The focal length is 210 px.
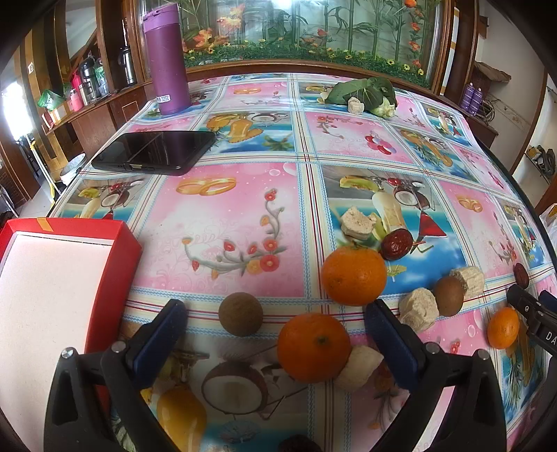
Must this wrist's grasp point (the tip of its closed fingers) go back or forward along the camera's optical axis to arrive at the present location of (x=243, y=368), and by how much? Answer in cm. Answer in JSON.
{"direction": "back", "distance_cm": 3.6}

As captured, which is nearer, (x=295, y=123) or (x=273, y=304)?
(x=273, y=304)

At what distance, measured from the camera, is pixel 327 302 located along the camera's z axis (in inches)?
4.59

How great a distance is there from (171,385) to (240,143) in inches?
8.91

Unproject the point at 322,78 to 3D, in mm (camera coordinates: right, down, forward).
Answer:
(102, -350, 358)

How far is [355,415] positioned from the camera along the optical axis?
0.076 m

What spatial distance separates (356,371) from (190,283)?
0.340 ft

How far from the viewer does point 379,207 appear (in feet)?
0.528

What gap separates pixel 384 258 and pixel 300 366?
0.310 feet

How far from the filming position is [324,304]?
0.116 m

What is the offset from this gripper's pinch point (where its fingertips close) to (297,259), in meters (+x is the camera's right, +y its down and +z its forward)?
(0.014, -0.022, 0.003)

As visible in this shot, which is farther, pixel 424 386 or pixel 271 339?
pixel 271 339

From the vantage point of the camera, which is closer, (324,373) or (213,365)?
(324,373)

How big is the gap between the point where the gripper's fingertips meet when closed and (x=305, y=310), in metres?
0.024

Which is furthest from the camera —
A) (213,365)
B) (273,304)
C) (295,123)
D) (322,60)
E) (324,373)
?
(322,60)

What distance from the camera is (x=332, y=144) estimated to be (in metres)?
0.219

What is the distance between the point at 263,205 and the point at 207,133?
134 millimetres

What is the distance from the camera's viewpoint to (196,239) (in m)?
0.142

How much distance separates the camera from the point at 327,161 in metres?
0.196

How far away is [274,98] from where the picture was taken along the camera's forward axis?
324 millimetres

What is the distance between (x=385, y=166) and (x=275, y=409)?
23.1cm

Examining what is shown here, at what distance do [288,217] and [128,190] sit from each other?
0.539 feet

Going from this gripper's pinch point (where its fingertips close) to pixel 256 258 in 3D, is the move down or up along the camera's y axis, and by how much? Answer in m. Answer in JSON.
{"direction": "up", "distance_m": 0.023}

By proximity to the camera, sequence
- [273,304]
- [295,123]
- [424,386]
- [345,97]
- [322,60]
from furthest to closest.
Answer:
[322,60]
[345,97]
[295,123]
[273,304]
[424,386]

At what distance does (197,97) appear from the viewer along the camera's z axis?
0.349 m

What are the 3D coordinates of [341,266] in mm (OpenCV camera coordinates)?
(32, 13, 100)

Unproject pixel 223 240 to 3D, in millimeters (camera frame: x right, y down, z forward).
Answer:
(-35, 0, 142)
